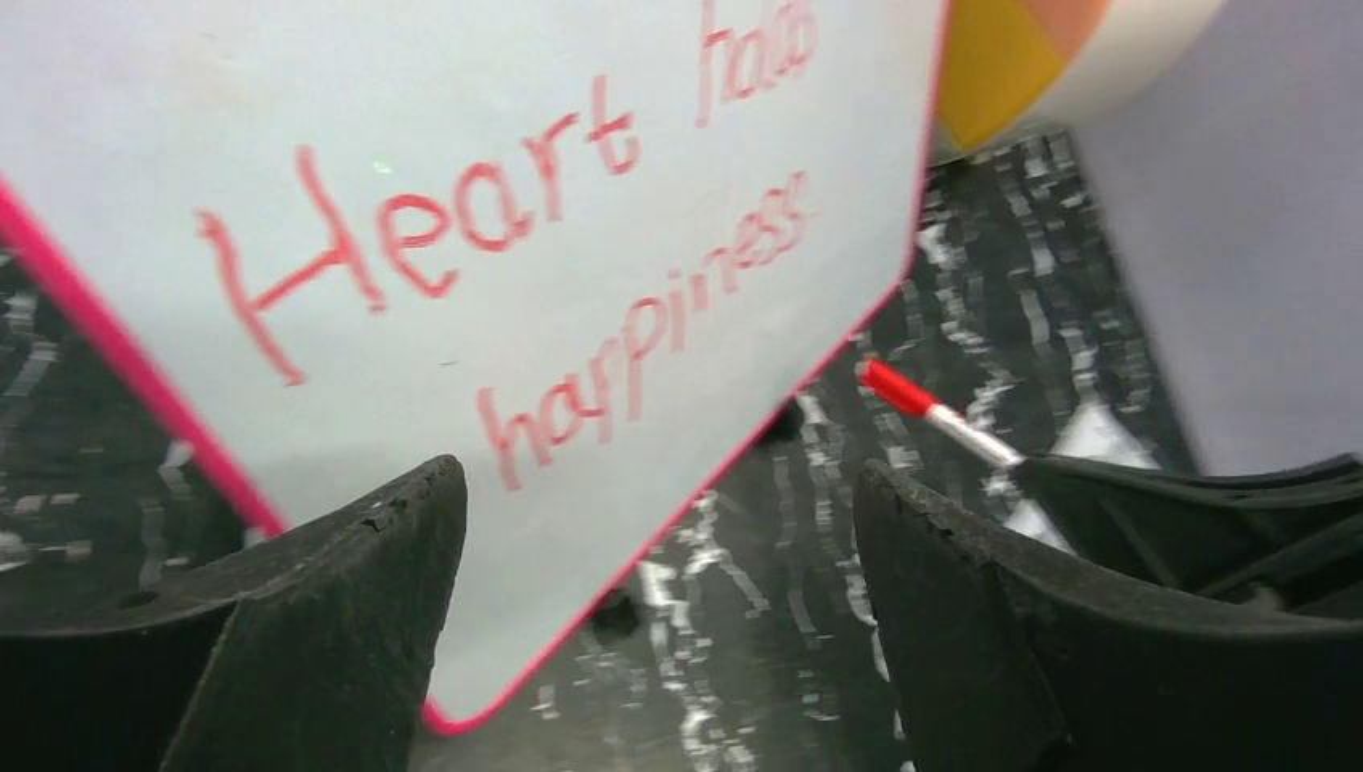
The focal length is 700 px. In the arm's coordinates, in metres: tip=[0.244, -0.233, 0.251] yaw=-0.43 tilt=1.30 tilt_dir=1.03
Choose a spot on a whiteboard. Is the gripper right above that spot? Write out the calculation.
Whiteboard: at (489, 232)
Spot straight below the gripper: (515, 573)
Gap right in the picture ≈ -0.037 m
Gap up in the picture ≈ 0.082 m
Picture right, in the arm's axes = (cos(yaw), sin(yaw)) = (cos(-0.43), sin(-0.43)) = (0.909, -0.417)
Picture up, in the arm's axes = (-sin(yaw), cos(yaw)) = (0.417, 0.909)
Move = gap right × picture right + gap up × picture up = -0.037 × (0.909, -0.417) + 0.082 × (0.417, 0.909) = (0.001, 0.090) m
Goal = tip + move = (0.244, -0.233) + (0.001, 0.090) = (0.245, -0.143) m
Length of the move = √(0.001² + 0.090²) = 0.090 m
Lined up (within 0.02 m)? 0.090 ≥ 0.02, so no
